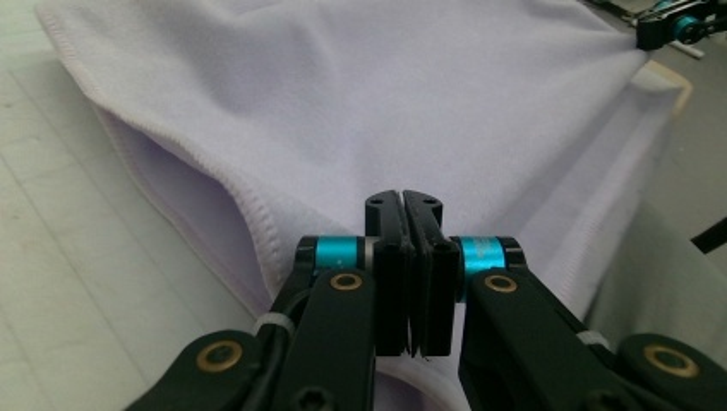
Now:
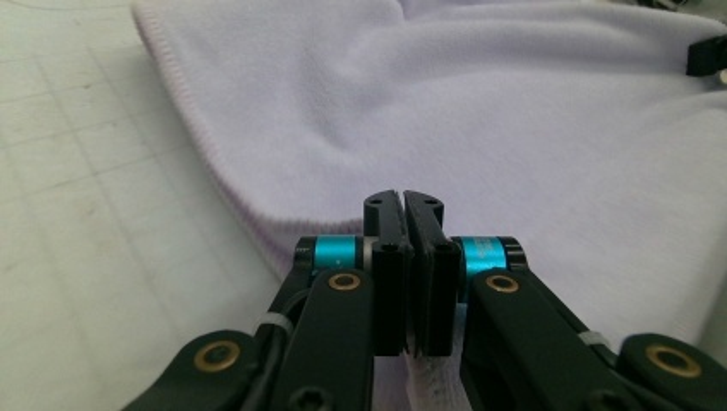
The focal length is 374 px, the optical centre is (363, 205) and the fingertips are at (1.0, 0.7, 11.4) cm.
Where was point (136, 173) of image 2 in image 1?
[60, 179]
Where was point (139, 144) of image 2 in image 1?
[63, 154]
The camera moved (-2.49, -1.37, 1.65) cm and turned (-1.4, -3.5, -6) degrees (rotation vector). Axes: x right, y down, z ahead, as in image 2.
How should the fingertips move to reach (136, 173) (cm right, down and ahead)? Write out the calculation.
In image 1: (60, 179)
Lens distortion: small
Corrected for the turn = (60, 179) rotated by (1.4, 3.5, 6) degrees = (100, 142)
Disparity in x = 100 - 136 = -36 px
Pixels from centre = 100 - 363 = -263 px
Depth = (focal length · move right - pixels from centre · move ahead) / disparity = (374 · (-2.49) - (-263) · 1.65) / (-36) = (-931.26 - (-433.95)) / (-36) = -497.31 / (-36) = 13.8 cm
Right of the camera = (x - centre x) · depth / focal length = (136 - 363) · 13.8 / 374 = -8.4 cm
Down from the camera = (y - centre y) · depth / focal length = (173 - 205) · 13.8 / 374 = -1.2 cm
From the fingertips = (right, down, depth) - fingertips = (-8.4, -1.2, 13.8) - (1.0, 0.7, 11.4) = (-9.4, -1.9, 2.4) cm
Between the fingers? no
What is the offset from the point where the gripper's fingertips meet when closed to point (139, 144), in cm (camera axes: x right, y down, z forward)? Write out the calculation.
In image 1: (63, 154)
Lens distortion: small
Corrected for the turn = (63, 154) rotated by (1.4, 3.5, 6) degrees = (105, 118)
Disparity in x = 105 - 139 = -34 px
Pixels from centre = 105 - 363 = -258 px
Depth = (focal length · move right - pixels from centre · move ahead) / disparity = (374 · (-2.49) - (-258) · 1.65) / (-34) = (-931.26 - (-425.7)) / (-34) = -505.56 / (-34) = 14.9 cm
Right of the camera = (x - centre x) · depth / focal length = (139 - 363) · 14.9 / 374 = -8.9 cm
Down from the camera = (y - centre y) · depth / focal length = (144 - 205) · 14.9 / 374 = -2.4 cm
From the fingertips = (right, down, depth) - fingertips = (-8.9, -2.4, 14.9) - (1.0, 0.7, 11.4) = (-9.9, -3.1, 3.5) cm
Between the fingers? no
